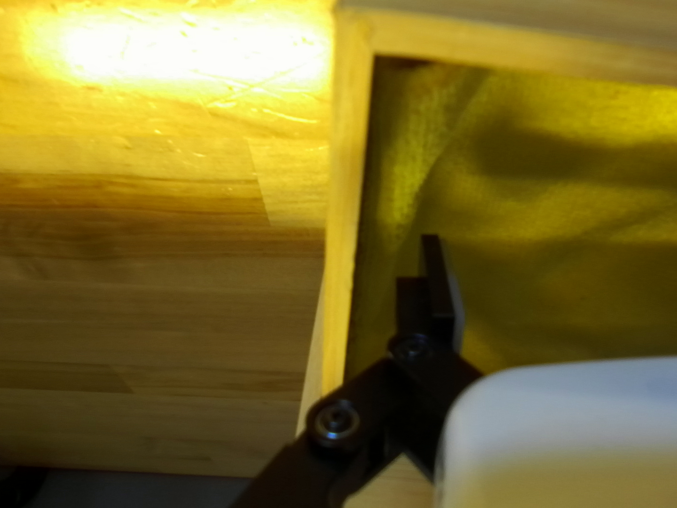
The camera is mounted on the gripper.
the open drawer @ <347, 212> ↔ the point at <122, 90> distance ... 12 cm
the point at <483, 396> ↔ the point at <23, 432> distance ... 51 cm
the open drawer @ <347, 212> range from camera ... 9 cm
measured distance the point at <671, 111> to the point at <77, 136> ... 20 cm
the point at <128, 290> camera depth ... 27 cm
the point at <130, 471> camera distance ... 53 cm
